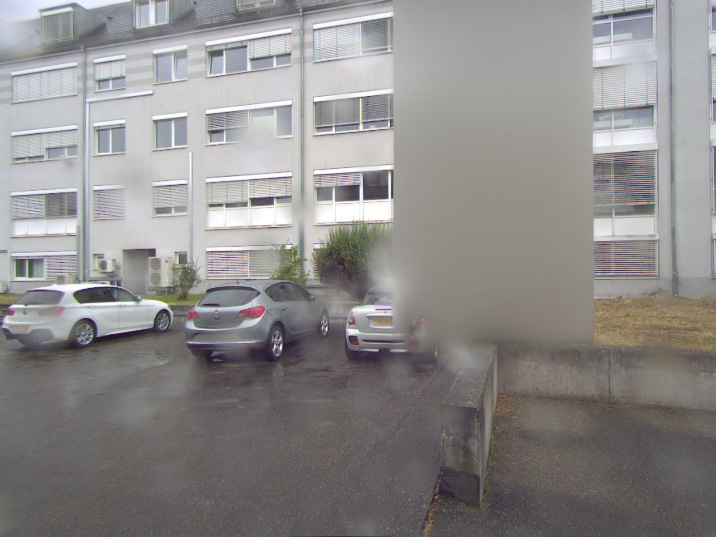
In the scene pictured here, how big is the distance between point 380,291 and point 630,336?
386 centimetres

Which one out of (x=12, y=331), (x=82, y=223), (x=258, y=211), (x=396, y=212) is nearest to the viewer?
(x=12, y=331)

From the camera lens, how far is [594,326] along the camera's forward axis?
7.15m

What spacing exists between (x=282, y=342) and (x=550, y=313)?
5840mm

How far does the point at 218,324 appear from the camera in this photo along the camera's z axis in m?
7.92

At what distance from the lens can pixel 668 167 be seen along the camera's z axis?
52.3 ft

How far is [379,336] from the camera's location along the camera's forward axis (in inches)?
312

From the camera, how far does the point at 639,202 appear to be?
635 inches

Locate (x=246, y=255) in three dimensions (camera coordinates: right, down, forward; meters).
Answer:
(-5.02, -0.57, 19.73)

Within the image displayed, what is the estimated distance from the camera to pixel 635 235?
16.1 meters

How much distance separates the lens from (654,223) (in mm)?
16066

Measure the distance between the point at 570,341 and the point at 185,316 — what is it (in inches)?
245

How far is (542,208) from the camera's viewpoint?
665 inches

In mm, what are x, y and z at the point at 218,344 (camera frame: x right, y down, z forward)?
(-2468, 1296, 7721)

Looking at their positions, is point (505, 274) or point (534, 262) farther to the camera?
point (534, 262)

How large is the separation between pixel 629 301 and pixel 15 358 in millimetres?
15076

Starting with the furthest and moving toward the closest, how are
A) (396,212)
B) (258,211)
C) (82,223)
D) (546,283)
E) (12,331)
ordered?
(82,223) → (258,211) → (396,212) → (546,283) → (12,331)

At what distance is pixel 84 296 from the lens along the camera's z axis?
10.4m

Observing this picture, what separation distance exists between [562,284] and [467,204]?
15.0 feet

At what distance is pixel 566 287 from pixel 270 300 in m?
12.6

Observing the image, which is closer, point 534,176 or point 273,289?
point 273,289

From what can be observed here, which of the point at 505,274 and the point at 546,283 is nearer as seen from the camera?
the point at 505,274

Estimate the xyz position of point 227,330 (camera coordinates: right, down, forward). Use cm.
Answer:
(-238, 108, 794)
